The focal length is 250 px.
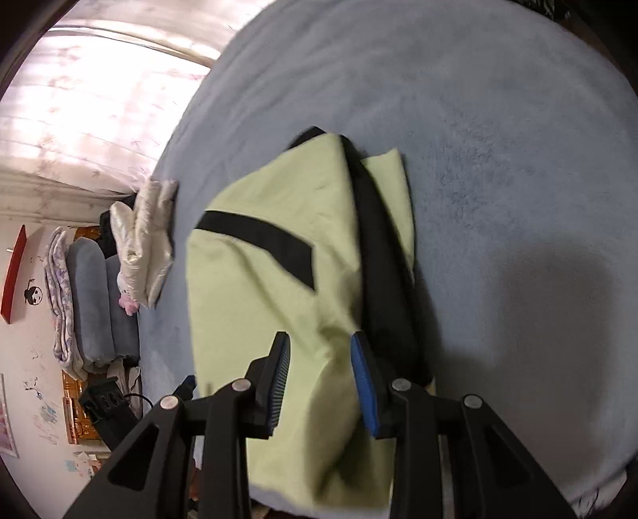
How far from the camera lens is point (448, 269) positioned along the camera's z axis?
125 mm

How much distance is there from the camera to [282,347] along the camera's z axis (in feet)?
0.321

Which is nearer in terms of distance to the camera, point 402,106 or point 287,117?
point 402,106

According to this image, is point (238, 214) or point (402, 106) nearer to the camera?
point (402, 106)

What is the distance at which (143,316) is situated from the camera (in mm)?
799

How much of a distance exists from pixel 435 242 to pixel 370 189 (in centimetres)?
5.6

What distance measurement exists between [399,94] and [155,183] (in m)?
0.654

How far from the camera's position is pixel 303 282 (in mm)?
153

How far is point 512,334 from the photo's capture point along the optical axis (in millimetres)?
93

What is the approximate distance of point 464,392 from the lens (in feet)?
0.345

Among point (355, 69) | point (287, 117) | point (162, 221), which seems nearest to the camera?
point (355, 69)

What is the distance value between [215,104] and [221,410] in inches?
28.18

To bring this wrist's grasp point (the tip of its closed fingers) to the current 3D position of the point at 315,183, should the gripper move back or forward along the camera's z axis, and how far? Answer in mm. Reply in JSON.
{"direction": "forward", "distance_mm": 32}

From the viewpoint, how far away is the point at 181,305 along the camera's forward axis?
44.3 centimetres

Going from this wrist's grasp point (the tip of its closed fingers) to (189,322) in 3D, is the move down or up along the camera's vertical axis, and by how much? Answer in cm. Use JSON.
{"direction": "down", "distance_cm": 5.1}

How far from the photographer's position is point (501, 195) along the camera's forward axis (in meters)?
0.105

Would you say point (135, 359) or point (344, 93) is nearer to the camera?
point (344, 93)

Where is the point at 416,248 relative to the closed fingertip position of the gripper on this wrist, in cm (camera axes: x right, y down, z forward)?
(5.8, -5.3, 1.1)

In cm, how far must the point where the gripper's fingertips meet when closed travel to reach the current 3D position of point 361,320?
2.5

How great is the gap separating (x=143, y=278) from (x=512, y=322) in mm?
707

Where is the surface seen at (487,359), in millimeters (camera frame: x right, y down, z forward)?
(88, 44, 101)

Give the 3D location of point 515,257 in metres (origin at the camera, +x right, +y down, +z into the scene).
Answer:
(0.102, -0.009, 0.098)

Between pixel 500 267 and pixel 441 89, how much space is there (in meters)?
0.144

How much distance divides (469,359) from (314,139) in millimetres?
181

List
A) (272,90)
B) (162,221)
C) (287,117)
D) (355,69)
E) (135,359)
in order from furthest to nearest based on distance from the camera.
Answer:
(135,359), (162,221), (272,90), (287,117), (355,69)

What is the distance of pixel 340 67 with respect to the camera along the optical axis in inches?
8.32

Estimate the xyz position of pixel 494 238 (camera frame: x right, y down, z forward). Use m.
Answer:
(0.095, -0.020, 0.107)
